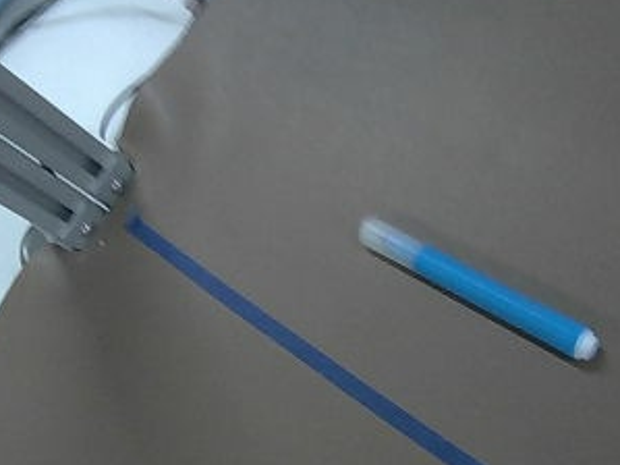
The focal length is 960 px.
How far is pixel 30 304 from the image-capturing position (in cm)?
61.0

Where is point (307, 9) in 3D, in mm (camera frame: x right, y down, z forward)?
(-2, -142, 624)

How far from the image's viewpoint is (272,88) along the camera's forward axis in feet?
2.001

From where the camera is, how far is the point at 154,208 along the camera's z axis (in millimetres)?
583

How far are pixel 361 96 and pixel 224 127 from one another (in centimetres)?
9.0

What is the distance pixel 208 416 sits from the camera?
1.765 feet

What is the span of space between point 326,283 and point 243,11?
0.207 m

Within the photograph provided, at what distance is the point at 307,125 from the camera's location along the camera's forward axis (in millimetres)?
590

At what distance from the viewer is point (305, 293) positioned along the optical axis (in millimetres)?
546

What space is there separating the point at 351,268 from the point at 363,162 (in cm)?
6.6

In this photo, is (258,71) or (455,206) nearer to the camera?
(455,206)

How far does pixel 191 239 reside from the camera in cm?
58.7

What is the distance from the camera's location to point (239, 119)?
23.98 inches

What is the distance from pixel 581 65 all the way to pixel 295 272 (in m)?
0.194

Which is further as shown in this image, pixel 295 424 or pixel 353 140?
pixel 353 140

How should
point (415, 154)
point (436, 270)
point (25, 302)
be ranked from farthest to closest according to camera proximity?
point (25, 302)
point (415, 154)
point (436, 270)

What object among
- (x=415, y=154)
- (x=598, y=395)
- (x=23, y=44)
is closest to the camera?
(x=598, y=395)

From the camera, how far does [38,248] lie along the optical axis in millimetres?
625

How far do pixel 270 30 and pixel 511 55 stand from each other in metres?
0.158

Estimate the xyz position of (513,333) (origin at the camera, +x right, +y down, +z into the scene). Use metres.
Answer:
(0.103, 0.051, 0.496)

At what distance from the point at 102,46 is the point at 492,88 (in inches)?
15.56

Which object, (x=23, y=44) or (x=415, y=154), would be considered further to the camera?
(x=23, y=44)

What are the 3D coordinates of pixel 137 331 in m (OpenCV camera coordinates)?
(-0.104, 0.060, 0.575)
